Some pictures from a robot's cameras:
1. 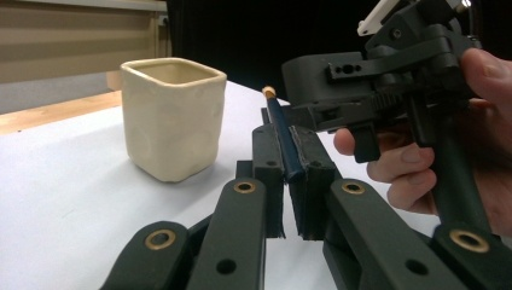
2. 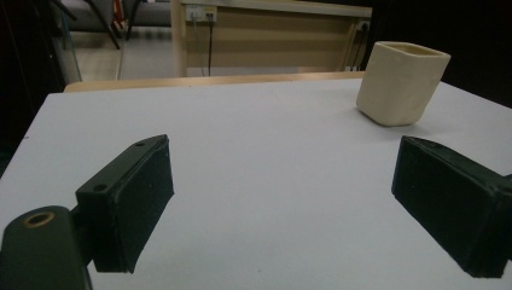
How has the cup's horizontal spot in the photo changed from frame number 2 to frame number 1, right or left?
left

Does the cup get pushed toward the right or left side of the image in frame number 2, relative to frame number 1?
right

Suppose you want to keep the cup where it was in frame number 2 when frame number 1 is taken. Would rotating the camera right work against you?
yes

